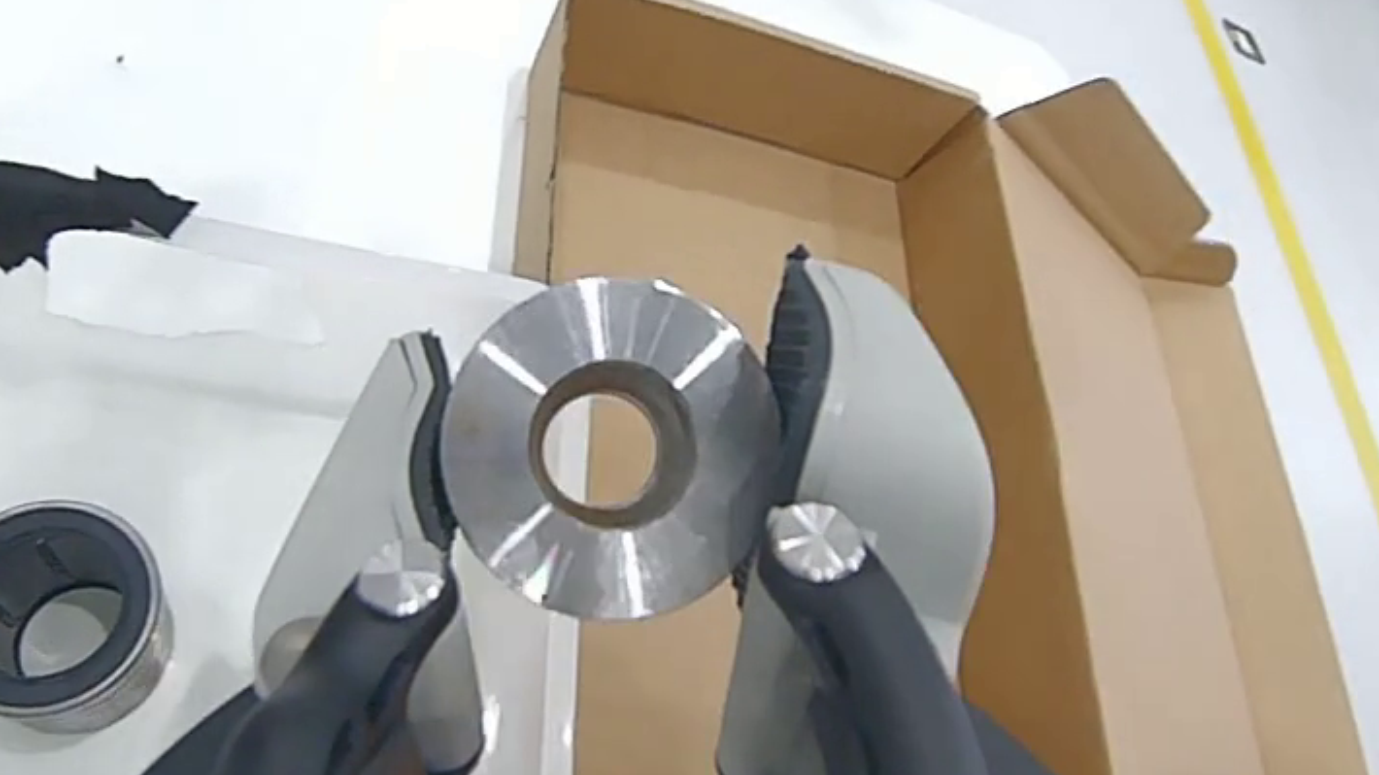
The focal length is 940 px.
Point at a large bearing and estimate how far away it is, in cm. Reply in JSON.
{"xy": [47, 622], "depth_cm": 28.0}
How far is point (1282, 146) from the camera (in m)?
2.089
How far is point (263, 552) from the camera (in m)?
0.312
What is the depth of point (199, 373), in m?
0.317
